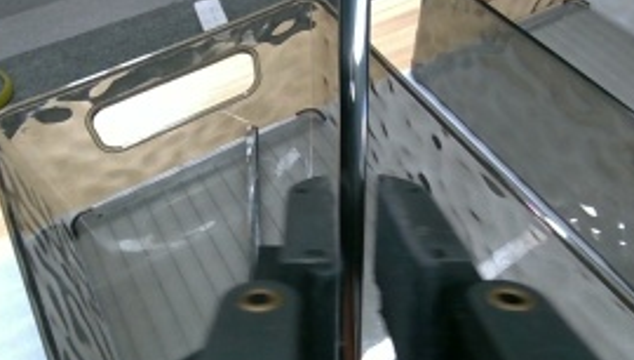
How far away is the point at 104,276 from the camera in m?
0.239

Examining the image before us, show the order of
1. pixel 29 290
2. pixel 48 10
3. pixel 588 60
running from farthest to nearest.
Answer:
pixel 48 10, pixel 588 60, pixel 29 290

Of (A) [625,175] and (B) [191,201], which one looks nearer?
(A) [625,175]

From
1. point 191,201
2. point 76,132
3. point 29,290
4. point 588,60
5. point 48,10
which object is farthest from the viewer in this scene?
point 48,10

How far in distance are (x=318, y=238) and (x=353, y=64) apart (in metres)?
0.031

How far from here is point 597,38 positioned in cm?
33.7

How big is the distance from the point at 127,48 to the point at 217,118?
1.264 m

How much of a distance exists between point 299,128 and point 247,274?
0.093 meters

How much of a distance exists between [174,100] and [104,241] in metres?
0.078

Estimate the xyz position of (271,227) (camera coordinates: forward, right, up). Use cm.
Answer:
(25.3, -2.3, -2.3)

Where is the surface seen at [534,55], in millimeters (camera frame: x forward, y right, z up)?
(222, 94, 54)

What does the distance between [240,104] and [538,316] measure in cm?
22.1

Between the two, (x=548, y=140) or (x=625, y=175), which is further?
(x=548, y=140)

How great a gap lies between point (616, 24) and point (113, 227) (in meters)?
0.342

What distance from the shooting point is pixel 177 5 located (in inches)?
59.49

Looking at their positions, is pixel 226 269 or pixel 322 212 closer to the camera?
pixel 322 212

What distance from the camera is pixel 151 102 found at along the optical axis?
0.236 meters

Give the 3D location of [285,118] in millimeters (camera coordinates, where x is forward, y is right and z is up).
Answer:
(292, -18, 35)

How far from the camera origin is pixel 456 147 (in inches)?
7.55

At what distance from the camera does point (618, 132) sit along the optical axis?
201mm

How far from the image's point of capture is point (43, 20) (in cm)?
149.1

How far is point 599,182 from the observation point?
0.220 m

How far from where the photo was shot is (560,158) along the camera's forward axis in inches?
9.24
